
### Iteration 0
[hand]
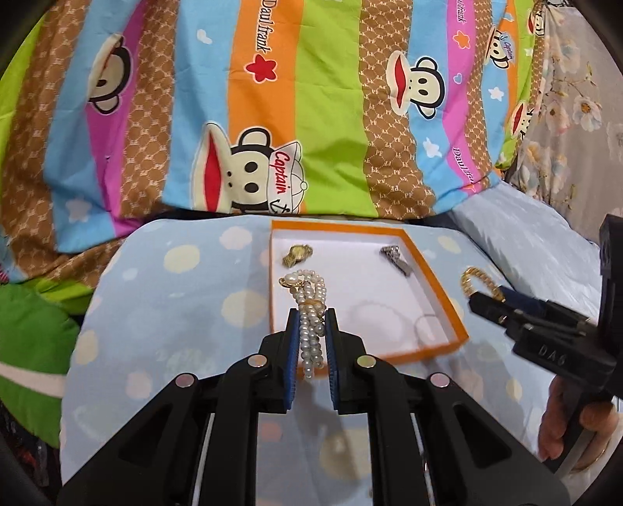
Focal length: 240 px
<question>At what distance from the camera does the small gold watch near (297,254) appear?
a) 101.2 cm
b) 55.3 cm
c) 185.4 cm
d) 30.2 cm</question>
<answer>d)</answer>
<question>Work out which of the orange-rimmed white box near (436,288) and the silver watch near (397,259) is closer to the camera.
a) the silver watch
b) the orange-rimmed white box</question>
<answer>b)</answer>
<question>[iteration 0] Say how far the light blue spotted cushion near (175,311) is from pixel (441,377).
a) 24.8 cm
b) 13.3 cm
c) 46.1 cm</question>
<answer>a)</answer>
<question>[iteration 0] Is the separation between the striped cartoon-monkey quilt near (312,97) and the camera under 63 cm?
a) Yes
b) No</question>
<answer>a)</answer>

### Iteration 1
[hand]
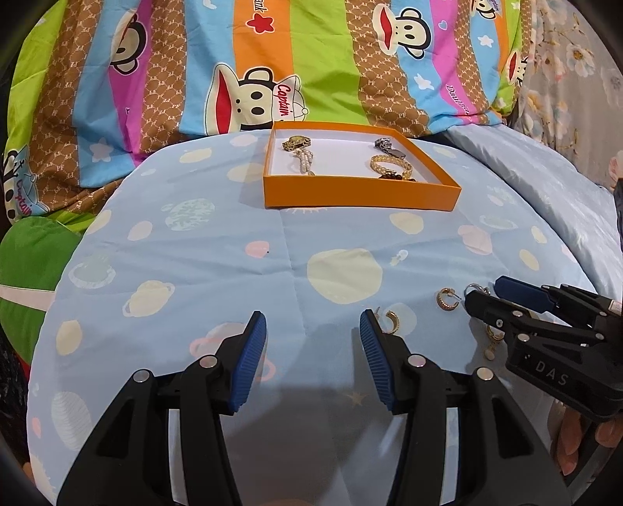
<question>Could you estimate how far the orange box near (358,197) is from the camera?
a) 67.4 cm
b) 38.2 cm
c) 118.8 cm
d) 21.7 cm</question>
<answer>d)</answer>

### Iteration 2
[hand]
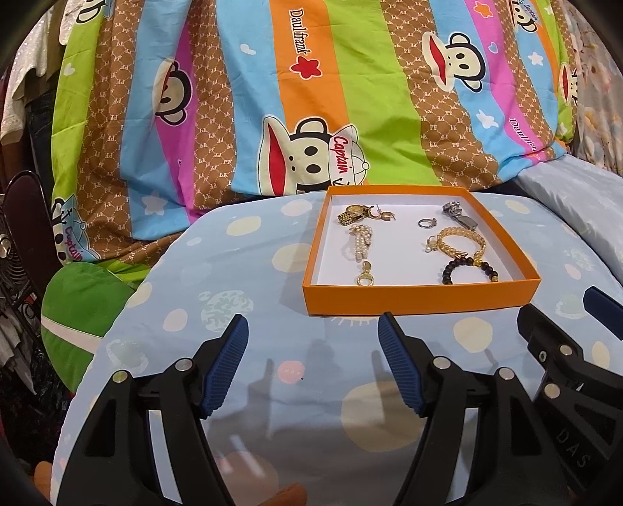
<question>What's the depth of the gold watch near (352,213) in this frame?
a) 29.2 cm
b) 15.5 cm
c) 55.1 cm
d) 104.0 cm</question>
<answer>a)</answer>
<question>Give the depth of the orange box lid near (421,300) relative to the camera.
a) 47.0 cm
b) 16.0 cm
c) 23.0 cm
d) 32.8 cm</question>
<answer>b)</answer>
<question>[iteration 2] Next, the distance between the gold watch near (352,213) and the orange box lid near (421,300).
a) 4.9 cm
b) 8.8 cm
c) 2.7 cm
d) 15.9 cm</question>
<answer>d)</answer>
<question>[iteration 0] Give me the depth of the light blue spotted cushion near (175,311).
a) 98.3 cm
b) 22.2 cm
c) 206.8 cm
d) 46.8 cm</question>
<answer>b)</answer>
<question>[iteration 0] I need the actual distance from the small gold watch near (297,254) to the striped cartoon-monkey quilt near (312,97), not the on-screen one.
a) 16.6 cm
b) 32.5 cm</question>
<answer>b)</answer>
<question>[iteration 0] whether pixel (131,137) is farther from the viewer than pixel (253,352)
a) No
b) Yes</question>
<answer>b)</answer>
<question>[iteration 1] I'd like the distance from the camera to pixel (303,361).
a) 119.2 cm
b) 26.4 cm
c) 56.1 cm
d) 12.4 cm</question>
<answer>d)</answer>
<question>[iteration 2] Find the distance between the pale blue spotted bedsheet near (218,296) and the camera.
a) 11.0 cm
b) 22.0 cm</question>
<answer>b)</answer>
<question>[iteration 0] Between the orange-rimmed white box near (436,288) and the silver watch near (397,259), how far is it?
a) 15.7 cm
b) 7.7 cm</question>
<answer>b)</answer>
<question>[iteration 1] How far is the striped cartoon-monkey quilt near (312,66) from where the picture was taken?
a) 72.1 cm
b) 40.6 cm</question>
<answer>b)</answer>
